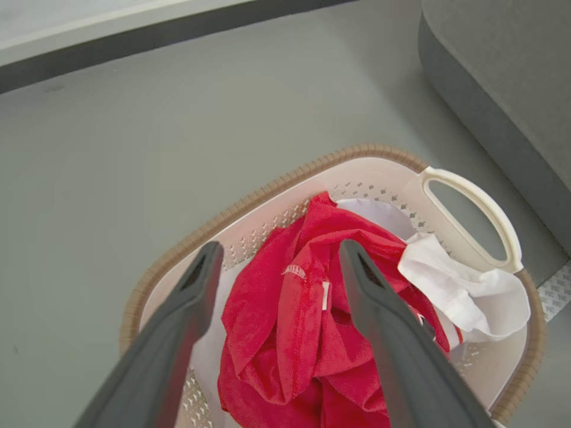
- distance camera the basket at (275, 190)
(A) 0.18 m
(B) 0.12 m
(C) 0.38 m
(D) 0.26 m
- D
- need distance the spot at pixel (110, 274) to the basket at (275, 190)
(A) 0.24 m
(B) 0.17 m
- A
- For this image, is the camera closer to the red clothing at (286, 321) or not, when compared with the handle at (480, 204)?
(A) Yes
(B) No
- A
- Does the spot at pixel (507, 353) or the spot at pixel (52, 113) sit farther from the camera?
(A) the spot at pixel (52, 113)
(B) the spot at pixel (507, 353)
- A
- Estimate the real-world distance between the spot at pixel (298, 316) and the handle at (480, 204).
(A) 0.68 m
(B) 0.09 m
(C) 0.35 m
(D) 0.18 m
- D
- From this vantage point, how far off is the spot at pixel (298, 316)?
(A) 0.36 m
(B) 0.20 m
(C) 0.65 m
(D) 1.17 m
- B
